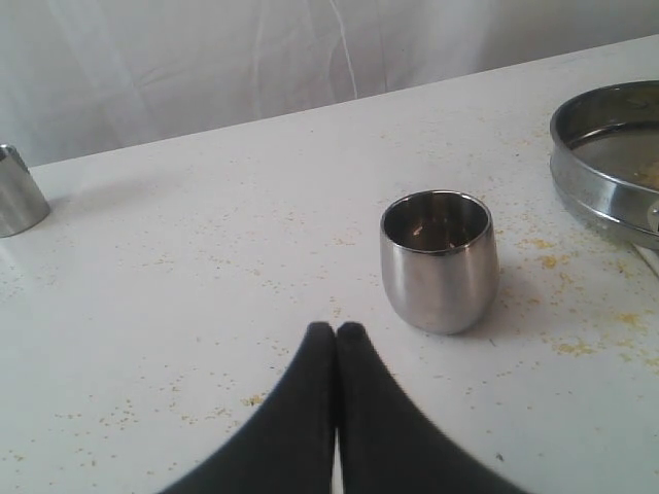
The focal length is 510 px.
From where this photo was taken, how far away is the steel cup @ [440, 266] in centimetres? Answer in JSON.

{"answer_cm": 28.4}

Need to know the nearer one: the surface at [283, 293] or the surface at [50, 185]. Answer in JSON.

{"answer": "surface at [283, 293]"}

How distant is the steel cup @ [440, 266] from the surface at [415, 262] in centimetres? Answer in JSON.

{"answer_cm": 1.4}

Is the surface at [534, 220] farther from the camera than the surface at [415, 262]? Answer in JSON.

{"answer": true}

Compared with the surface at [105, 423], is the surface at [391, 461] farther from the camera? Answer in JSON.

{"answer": false}

